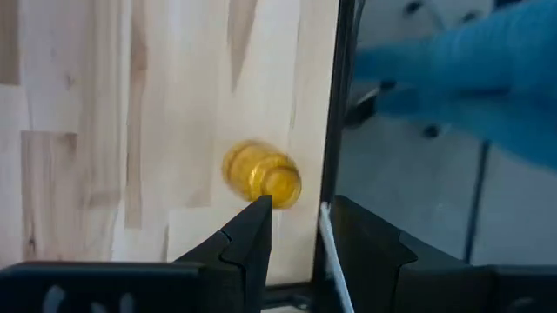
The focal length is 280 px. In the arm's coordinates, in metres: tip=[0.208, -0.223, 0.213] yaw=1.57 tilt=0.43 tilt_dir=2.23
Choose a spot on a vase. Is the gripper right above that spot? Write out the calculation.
Vase: at (260, 174)
Where the gripper would land: (222, 159)
Gap right in the picture ≈ 0.020 m
Gap up in the picture ≈ -0.007 m
Picture right, in the arm's axes = (cos(yaw), sin(yaw)) = (cos(1.57), sin(1.57)) = (0.001, 1.000)
Picture up, in the arm's axes = (-sin(yaw), cos(yaw)) = (-1.000, 0.001)
Move = gap right × picture right + gap up × picture up = 0.020 × (0.001, 1.000) + (-0.007) × (-1.000, 0.001) = (0.007, 0.020) m
Target = tip + move = (0.208, -0.223) + (0.007, 0.020) = (0.215, -0.203) m
Length of the move = √(0.007² + 0.020²) = 0.021 m
Lined up (within 0.02 m)? 0.021 ≥ 0.02, so no
